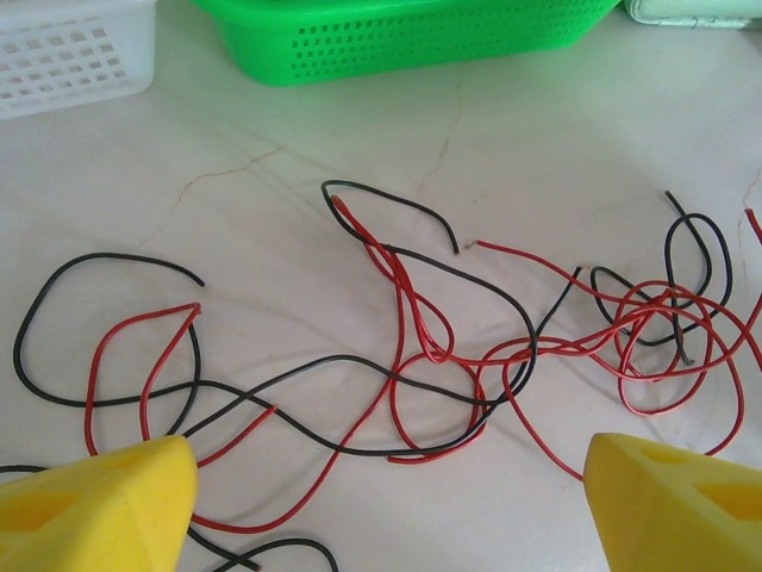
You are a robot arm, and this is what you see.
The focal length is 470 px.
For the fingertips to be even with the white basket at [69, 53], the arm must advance 21.2 centimetres.
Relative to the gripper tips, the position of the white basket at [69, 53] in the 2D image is higher.
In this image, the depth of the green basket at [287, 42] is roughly 28.4 centimetres.
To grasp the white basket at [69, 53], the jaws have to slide left.
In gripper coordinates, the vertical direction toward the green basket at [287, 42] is up.
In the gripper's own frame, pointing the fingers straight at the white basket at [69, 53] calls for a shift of 17.3 centimetres left and 7.7 centimetres up.
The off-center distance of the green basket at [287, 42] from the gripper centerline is 6.1 centimetres left.
